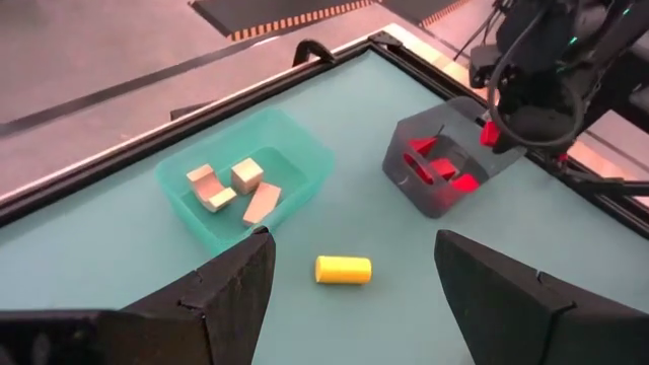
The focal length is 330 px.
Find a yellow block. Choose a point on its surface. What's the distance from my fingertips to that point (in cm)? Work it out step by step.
Where the fingertips would meet: at (357, 243), depth ≈ 11.0 cm
Yellow block: at (339, 270), depth ≈ 37.1 cm
Ahead = object depth - fingertip depth = 37.1 - 11.0 = 26.1 cm
Right of the fingertips ≈ 0.3 cm
Down from the fingertips ≈ 7.6 cm
Distance = sqrt(ahead^2 + right^2 + down^2) = sqrt(26.1^2 + 0.3^2 + 7.6^2) = 27.2 cm
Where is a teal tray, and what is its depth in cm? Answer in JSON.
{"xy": [265, 137], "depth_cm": 48.1}
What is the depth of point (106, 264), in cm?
34.2
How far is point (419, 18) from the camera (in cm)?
282.2
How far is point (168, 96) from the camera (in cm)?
168.3
